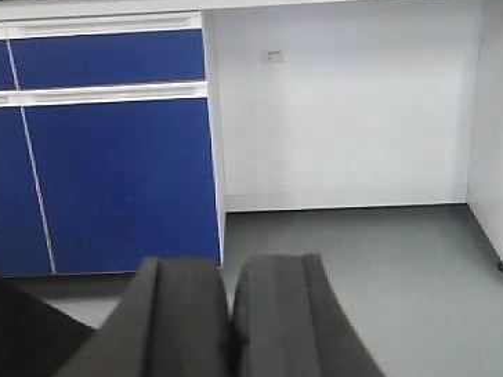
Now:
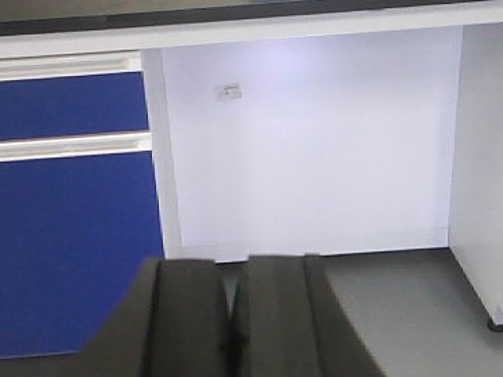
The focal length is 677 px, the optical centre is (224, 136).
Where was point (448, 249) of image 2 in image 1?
[466, 204]
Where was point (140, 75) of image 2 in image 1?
[199, 32]
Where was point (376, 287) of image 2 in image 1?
[399, 235]
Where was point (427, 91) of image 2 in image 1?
[450, 59]
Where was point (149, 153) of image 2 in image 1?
[205, 100]
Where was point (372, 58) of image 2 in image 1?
[400, 28]
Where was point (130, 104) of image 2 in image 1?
[190, 56]
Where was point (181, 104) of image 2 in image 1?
[230, 66]
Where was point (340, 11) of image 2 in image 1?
out of view
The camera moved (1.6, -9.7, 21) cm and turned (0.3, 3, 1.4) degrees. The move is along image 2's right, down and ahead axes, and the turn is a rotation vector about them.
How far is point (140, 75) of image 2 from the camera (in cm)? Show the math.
In image 1: (199, 32)
Lens distortion: small
With the camera's turn undone = (199, 32) rotated by (-0.3, -3, -1.4) degrees = (161, 36)
Parallax in y = 36 - 75 = -39 px
Pixels from centre = 36 - 136 = -100 px
Depth = (focal length · move down - pixels from centre · move ahead) / parallax = (677 · (-9.7) - (-100) · 21) / (-39) = (-6566.9 - (-2100)) / (-39) = -4466.9 / (-39) = 114.5 cm
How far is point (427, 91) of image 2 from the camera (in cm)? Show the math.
In image 1: (450, 59)
Lens distortion: small
With the camera's turn undone = (450, 59) rotated by (-0.3, -3, -1.4) degrees = (409, 59)
Parallax in y = 59 - 91 = -32 px
Pixels from centre = 59 - 136 = -77 px
Depth = (focal length · move down - pixels from centre · move ahead) / parallax = (677 · (-9.7) - (-77) · 21) / (-32) = (-6566.9 - (-1617)) / (-32) = -4949.9 / (-32) = 154.7 cm
